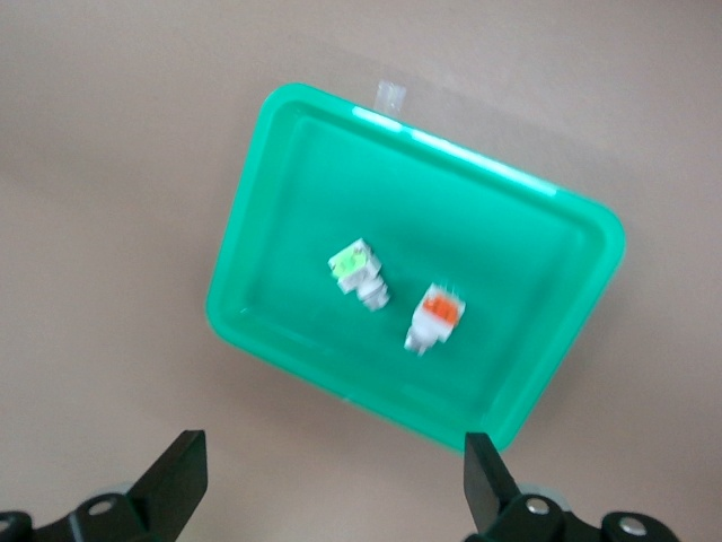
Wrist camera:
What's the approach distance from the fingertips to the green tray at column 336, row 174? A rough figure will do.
That'd be 10 inches.
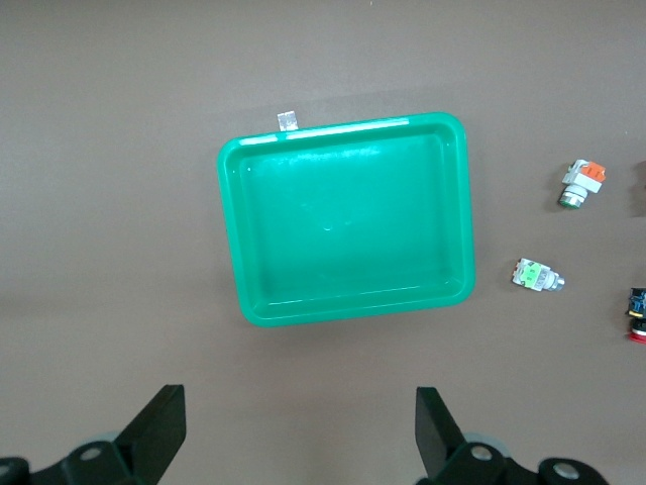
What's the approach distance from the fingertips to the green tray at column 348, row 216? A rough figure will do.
That'd be 16 inches.
